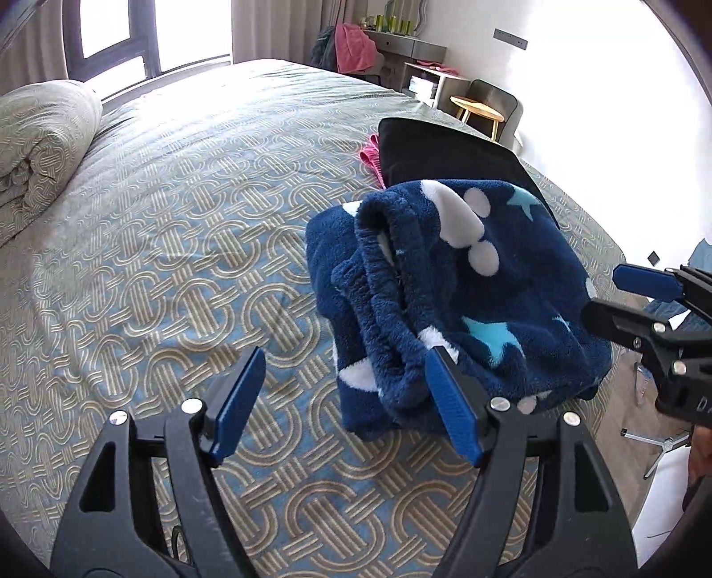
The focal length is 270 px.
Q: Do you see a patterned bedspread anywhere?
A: Yep
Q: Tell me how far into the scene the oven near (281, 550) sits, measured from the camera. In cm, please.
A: No oven visible
